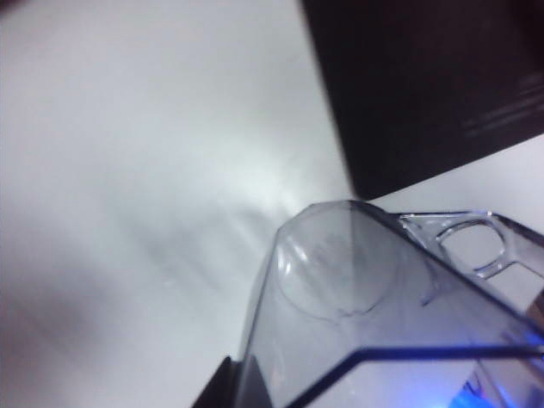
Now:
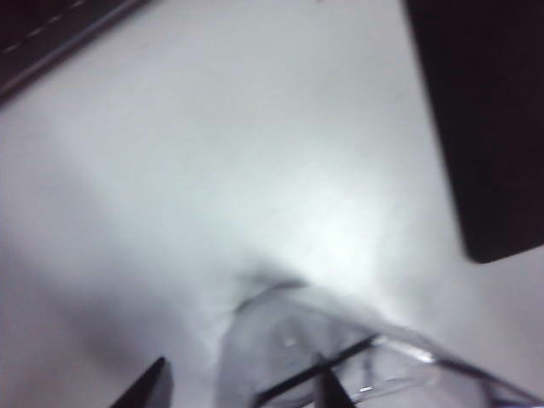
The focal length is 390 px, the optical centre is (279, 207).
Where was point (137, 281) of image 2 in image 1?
[60, 229]
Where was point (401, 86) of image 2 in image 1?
[290, 50]
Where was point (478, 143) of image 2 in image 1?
[359, 98]
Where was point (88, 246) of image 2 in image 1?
[9, 199]
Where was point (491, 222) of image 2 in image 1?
[374, 164]
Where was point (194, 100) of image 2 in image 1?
[102, 63]
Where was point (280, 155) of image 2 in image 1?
[187, 111]
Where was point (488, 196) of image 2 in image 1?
[371, 142]
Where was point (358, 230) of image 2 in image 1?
[262, 175]
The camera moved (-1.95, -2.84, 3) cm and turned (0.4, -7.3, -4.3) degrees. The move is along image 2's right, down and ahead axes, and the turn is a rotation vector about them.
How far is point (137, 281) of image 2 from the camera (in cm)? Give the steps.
Same point in image 1: (60, 229)
Lens distortion: small
With the camera's turn undone = (60, 229) rotated by (-0.4, 7.3, 4.3) degrees = (120, 217)
Disparity in y = 217 - 281 = -64 px
Pixels from centre = 217 - 207 = 10 px
Depth = (focal length · move down - pixels from centre · move ahead) / disparity = (390 · (-2.84) - 10 · 3) / (-64) = (-1107.6 - 30) / (-64) = -1137.6 / (-64) = 17.8 cm
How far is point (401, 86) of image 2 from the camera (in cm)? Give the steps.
Same point in image 1: (290, 50)
Lens distortion: small
With the camera's turn undone = (290, 50) rotated by (-0.4, 7.3, 4.3) degrees = (352, 54)
Disparity in x = 352 - 401 = -49 px
Pixels from centre = 352 - 279 = 73 px
Depth = (focal length · move right - pixels from centre · move ahead) / disparity = (390 · (-1.95) - 73 · 3) / (-49) = (-760.5 - 219) / (-49) = -979.5 / (-49) = 20.0 cm
